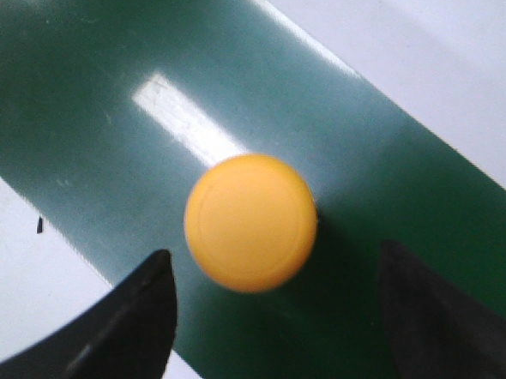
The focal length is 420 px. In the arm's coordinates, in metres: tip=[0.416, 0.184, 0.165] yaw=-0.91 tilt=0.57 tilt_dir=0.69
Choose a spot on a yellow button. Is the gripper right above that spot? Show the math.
Yellow button: pixel (250, 221)
Going straight down, the gripper lands at: (282, 278)
Error right in the image ≈ -0.009 m
Error up in the image ≈ 0.017 m
Image right, in the arm's axes = (cos(yaw), sin(yaw)) = (cos(-0.91), sin(-0.91)) = (0.614, -0.790)
Image up, in the arm's axes = (-sin(yaw), cos(yaw)) = (0.790, 0.614)
Move = error right · image right + error up · image up = -0.009 · (0.614, -0.790) + 0.017 · (0.790, 0.614) = (0.008, 0.018) m
Goal = tip + move = (0.416, 0.184) + (0.008, 0.018) = (0.424, 0.202) m
Length of the move = √(0.008² + 0.018²) = 0.01970 m
Lined up (within 0.02 m)? 0.01970 < 0.02, so yes
